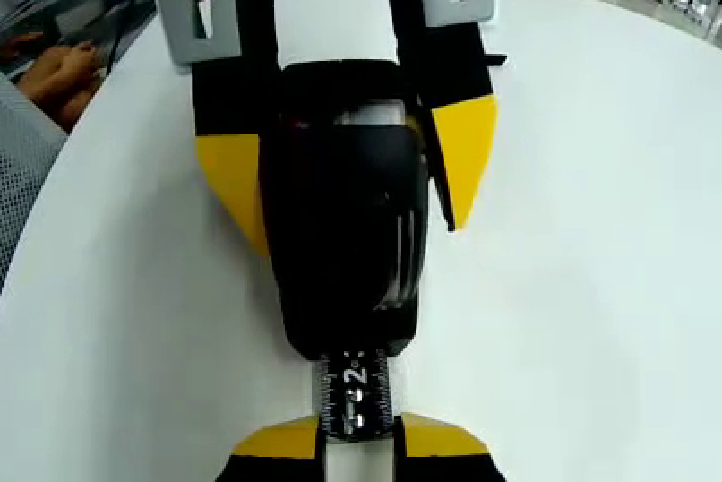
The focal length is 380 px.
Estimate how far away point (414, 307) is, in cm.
11.6
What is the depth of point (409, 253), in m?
0.097
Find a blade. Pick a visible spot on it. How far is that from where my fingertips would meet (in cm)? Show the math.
Where the fingertips would meet: at (376, 413), depth ≈ 12.5 cm
Blade: at (355, 391), depth ≈ 12.0 cm
Ahead = object depth − fingertip depth = 12.0 − 12.5 = -0.5 cm
Right of the fingertips ≈ -0.7 cm
Down from the fingertips ≈ -1.1 cm
Distance = √(ahead² + right² + down²) = √((-0.5)² + (-0.7)² + (-1.1)²) = 1.4 cm
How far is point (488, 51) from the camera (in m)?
0.262
